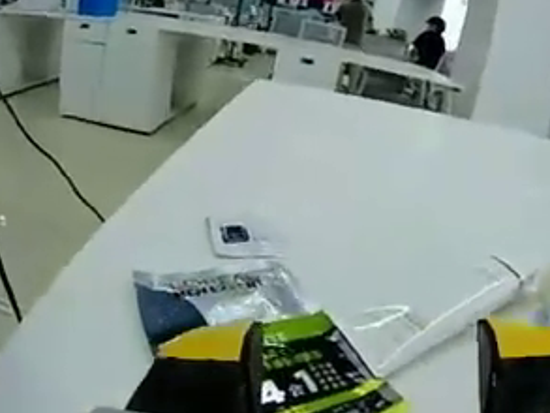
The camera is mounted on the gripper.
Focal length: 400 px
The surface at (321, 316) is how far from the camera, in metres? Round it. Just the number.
0.26
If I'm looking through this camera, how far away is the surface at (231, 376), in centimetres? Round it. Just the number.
9
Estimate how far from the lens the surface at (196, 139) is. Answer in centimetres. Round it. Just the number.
54
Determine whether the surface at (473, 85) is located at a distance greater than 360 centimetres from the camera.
No.
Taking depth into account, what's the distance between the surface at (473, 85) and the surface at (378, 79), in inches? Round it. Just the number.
36
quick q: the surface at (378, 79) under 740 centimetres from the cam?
Yes.
